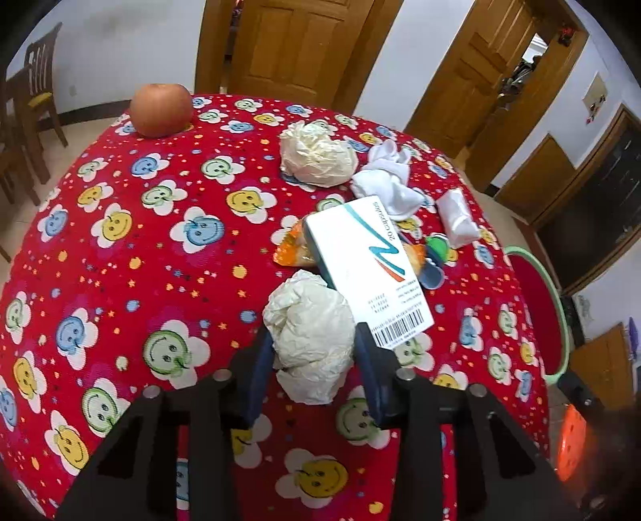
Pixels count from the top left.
Question: will need to grip the white tissue near (308, 319), how wide is it
Measure in m.
Answer: 0.04

Question: Where along the depth axis is the white tissue near (308, 319), counting from the camera? Measure in m.
Answer: 0.10

Question: From the camera, how far is the white box near (355, 243)? Measure in m.
Answer: 0.13

